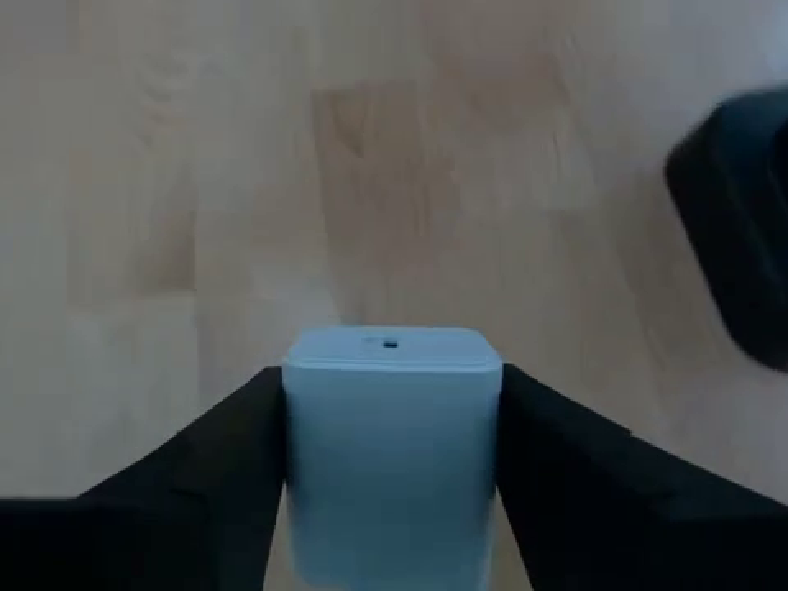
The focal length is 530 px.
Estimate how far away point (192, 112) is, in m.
0.183
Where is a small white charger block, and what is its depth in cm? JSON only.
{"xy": [391, 386], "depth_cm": 8.3}
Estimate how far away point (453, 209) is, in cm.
16.6
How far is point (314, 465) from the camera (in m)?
0.087
